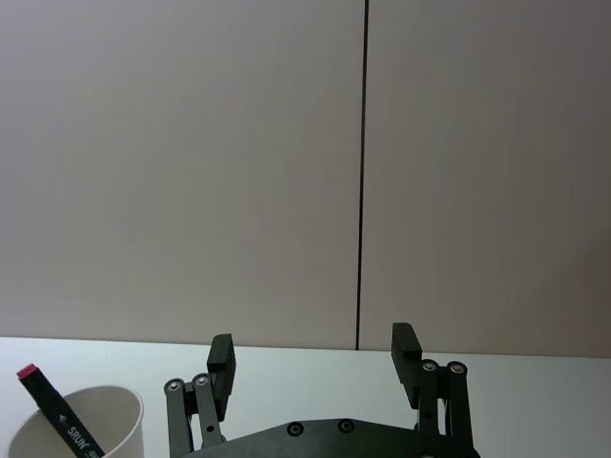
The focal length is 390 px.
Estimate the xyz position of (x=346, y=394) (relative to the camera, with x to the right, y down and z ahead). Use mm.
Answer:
(50, 202, 470)

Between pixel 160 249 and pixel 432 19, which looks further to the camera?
pixel 160 249

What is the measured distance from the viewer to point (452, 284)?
508 mm

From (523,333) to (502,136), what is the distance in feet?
0.881

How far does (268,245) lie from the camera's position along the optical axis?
1.690ft

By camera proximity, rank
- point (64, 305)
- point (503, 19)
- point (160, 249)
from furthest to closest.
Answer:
point (64, 305) → point (160, 249) → point (503, 19)

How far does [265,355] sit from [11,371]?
0.346 meters

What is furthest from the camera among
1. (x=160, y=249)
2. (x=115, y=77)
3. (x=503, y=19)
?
(x=160, y=249)

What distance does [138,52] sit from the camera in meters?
0.454

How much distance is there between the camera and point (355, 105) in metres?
0.449

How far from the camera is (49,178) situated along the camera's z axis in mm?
515

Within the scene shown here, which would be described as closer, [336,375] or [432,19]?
[432,19]

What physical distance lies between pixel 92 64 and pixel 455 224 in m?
0.486

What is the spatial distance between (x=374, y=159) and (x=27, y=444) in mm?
419

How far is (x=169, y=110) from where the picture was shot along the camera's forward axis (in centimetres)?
47.1

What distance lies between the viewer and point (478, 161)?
455 mm

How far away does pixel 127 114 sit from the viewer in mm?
478

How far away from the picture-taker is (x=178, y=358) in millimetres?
542

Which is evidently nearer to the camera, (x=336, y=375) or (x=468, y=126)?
(x=468, y=126)

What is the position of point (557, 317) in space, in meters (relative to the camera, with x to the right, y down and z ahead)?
(0.334, 0.117, 0.508)

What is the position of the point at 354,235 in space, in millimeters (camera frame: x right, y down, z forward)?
(63, 9, 499)

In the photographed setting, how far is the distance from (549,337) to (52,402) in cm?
57.0

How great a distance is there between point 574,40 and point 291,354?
1.657ft
